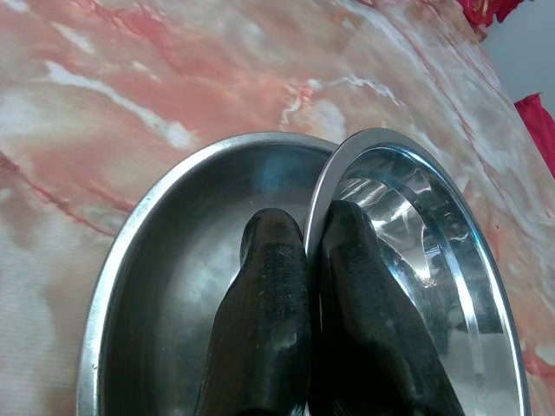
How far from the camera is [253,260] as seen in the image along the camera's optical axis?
7.1 centimetres

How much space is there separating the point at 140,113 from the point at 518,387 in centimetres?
22.3

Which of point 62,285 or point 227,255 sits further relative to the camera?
point 227,255

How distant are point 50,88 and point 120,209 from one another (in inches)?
2.65

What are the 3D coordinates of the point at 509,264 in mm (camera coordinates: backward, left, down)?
(-293, -195, 47)

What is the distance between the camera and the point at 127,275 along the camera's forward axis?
0.109m

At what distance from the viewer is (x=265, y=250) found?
7.3cm

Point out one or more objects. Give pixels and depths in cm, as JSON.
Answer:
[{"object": "wider bowl", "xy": [166, 260], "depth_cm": 12.8}]

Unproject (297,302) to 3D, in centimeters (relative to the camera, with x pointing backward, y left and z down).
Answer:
(-6.2, -0.3, 1.6)

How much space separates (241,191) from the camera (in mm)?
159

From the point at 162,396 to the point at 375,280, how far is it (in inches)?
3.39

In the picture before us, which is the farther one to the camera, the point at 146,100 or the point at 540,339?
the point at 540,339

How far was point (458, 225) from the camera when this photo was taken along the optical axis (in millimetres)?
177

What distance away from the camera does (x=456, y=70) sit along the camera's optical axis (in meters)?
0.495

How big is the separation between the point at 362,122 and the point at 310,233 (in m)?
0.213

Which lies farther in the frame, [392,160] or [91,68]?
[91,68]

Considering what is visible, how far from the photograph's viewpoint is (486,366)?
6.72 inches

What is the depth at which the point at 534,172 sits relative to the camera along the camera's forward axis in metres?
0.449
